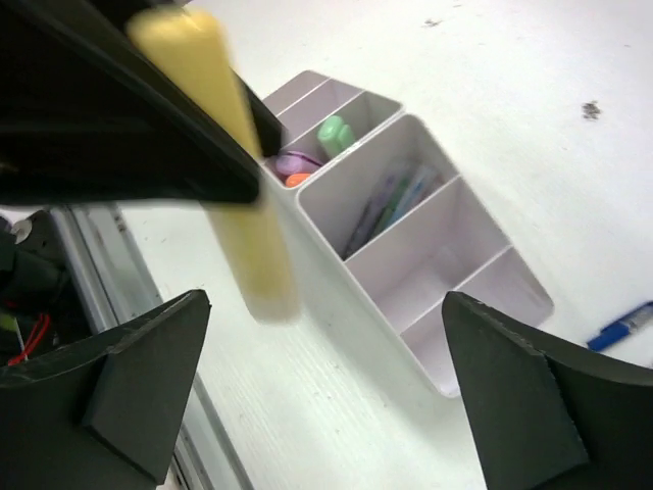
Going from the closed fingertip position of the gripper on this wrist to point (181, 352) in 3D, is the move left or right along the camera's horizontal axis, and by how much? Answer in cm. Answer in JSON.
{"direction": "left", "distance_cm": 4.4}

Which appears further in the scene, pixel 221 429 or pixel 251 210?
pixel 221 429

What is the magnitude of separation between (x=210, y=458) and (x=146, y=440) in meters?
0.26

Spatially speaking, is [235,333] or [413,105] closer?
[235,333]

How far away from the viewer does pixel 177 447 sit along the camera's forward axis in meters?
0.33

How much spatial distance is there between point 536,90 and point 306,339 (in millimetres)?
327

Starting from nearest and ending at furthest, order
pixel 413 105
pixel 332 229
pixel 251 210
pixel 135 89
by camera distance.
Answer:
pixel 135 89
pixel 251 210
pixel 332 229
pixel 413 105

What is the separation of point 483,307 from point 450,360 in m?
0.21

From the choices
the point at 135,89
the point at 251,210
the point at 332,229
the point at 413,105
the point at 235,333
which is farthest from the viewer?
the point at 413,105

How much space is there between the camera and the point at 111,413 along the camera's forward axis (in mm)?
85

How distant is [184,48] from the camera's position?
3.96 inches

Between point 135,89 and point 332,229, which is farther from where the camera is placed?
point 332,229

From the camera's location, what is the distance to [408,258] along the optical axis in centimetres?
30.7

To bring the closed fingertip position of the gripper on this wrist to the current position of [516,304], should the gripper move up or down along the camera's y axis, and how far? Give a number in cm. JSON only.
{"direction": "down", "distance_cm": 2.1}

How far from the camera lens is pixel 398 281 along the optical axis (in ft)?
1.11

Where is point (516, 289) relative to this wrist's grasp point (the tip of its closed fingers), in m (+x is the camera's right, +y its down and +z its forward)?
(0.129, 0.010, 0.118)

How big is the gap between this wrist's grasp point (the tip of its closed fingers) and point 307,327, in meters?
0.21

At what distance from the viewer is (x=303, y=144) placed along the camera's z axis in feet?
0.96

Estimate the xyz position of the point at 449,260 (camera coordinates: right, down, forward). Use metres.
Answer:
(0.107, 0.015, 0.339)

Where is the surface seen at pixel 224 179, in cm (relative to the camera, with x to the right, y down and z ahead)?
(-2.8, -1.8, 11.4)

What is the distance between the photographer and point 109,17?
0.368 ft

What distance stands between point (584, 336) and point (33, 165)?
0.35 meters

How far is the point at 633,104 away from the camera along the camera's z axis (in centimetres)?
36.6

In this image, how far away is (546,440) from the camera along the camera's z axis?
7.9 centimetres

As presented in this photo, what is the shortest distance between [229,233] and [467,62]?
389 mm

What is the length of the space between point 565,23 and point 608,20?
3.9 cm

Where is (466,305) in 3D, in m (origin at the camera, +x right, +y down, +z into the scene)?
(0.045, 0.019, 0.124)
